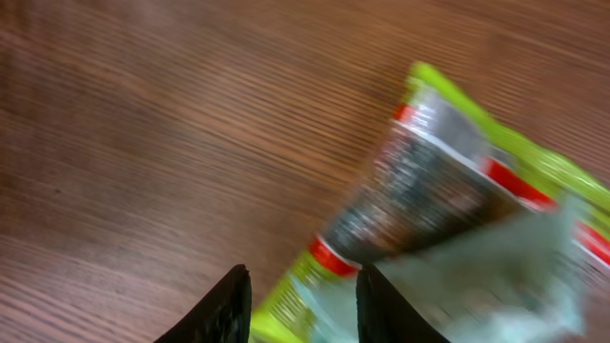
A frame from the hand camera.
To land the fingertips on the green packet seen at (282, 322), translate the gripper 1 cm to the left, 8 cm down and 5 cm forward.
